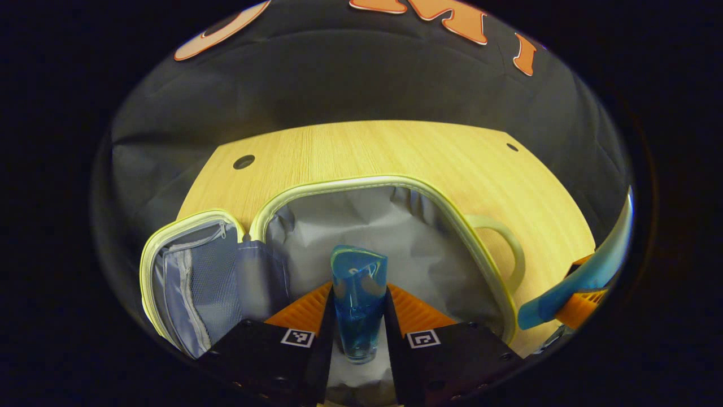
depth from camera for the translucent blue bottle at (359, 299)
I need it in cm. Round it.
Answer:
11 cm.
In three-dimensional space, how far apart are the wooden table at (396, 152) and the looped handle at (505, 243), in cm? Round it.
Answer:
32 cm.
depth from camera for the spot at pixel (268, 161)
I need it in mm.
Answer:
369 mm.
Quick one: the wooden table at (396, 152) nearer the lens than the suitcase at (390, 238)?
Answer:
Nope.
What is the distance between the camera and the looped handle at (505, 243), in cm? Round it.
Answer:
24 cm.
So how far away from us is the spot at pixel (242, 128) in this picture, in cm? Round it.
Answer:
38 cm.
